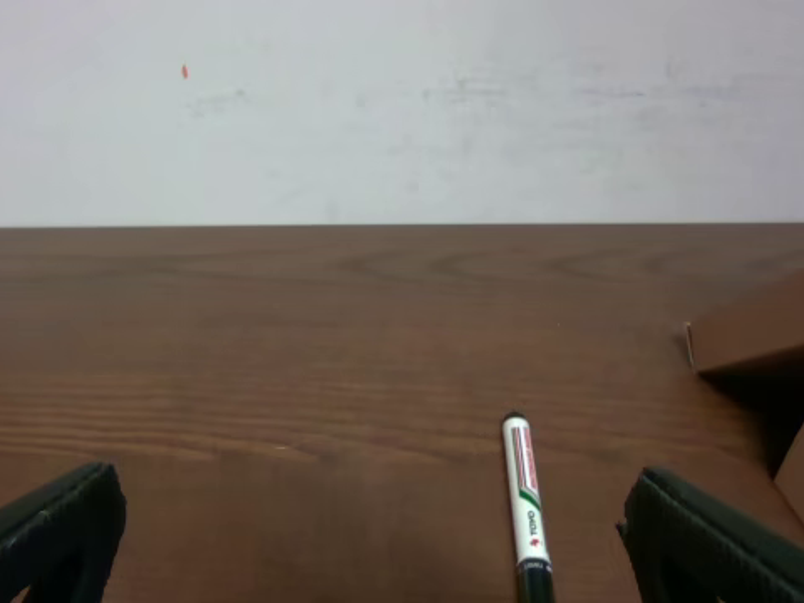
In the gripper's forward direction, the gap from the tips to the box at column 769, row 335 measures 19.5 centimeters.
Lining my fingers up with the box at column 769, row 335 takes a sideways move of 22.6 centimeters right.
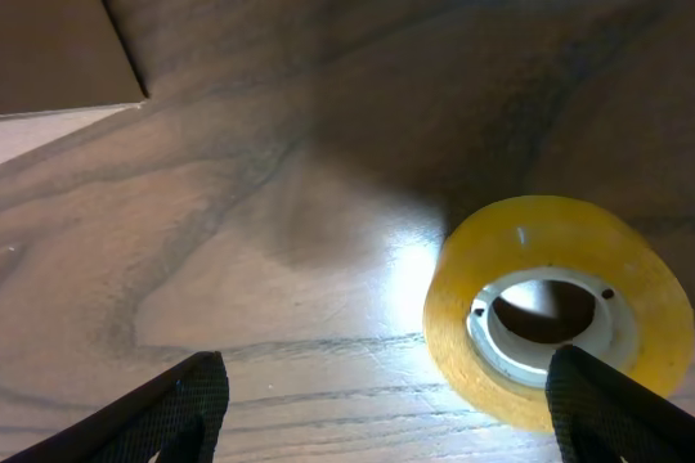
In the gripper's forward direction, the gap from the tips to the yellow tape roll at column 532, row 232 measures 0.5 centimeters.
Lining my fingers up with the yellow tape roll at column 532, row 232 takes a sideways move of 3.0 centimeters right.
